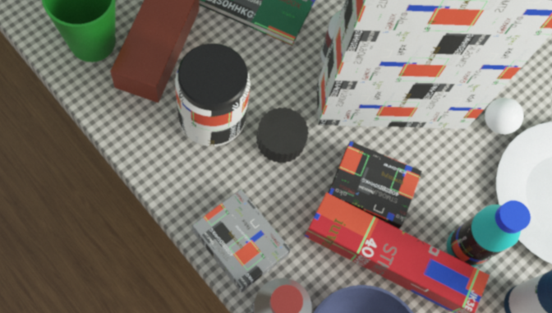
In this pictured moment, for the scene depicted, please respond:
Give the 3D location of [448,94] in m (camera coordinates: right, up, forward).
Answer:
(0.186, 0.066, 0.779)

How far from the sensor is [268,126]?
81.7 cm

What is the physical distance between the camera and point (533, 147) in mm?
858

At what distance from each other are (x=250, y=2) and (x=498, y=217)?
15.72 inches

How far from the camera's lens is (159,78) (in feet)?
2.653

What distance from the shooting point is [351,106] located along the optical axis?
0.804m

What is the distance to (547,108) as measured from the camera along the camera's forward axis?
890 millimetres

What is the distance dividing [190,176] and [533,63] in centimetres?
45.1

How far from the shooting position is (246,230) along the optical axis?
30.42 inches

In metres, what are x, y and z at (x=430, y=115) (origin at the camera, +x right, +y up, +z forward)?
(0.176, 0.047, 0.831)

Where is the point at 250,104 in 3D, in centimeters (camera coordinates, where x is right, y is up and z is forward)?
(-3.0, 6.1, 85.6)

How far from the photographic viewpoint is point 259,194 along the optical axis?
2.687 ft

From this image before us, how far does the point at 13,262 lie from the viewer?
4.825ft

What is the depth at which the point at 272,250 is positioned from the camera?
0.768 metres

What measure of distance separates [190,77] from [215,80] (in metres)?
0.025
